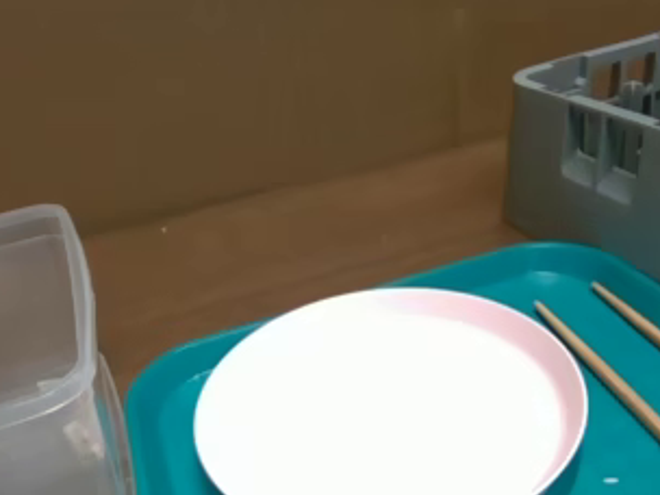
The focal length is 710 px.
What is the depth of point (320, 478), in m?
0.322
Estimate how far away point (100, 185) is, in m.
0.578
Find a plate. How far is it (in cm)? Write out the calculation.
Location: (394, 413)
Opposite edges: (196, 423), (585, 423)
Size in pixels = 585 - 196 = 389 px
Actual size ≈ 18.3 cm
Depth = focal length × actual size / size in pixels = 710 × 18.3 / 389 = 33.4 cm
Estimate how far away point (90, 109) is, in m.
0.546
